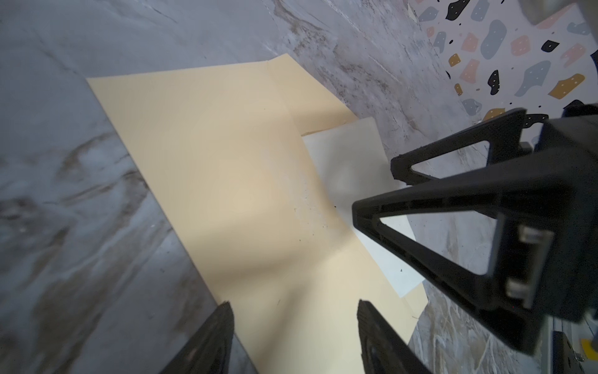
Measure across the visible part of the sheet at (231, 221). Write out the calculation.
Real size ≈ 9.6 cm
Edges: (186, 249), (316, 170)
Apparent size = √((316 − 186)² + (249 − 170)²) = 152 px
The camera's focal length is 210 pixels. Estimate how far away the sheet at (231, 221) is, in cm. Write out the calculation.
Distance from the camera = focal length × real size ÷ apparent size = 210 × 9.6 ÷ 152 = 13.3 cm
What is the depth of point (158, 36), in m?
0.12
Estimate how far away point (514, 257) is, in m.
0.07
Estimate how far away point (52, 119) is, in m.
0.09
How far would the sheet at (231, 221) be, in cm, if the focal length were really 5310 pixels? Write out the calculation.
Distance from the camera = focal length × real size ÷ apparent size = 5310 × 9.6 ÷ 152 = 335.4 cm
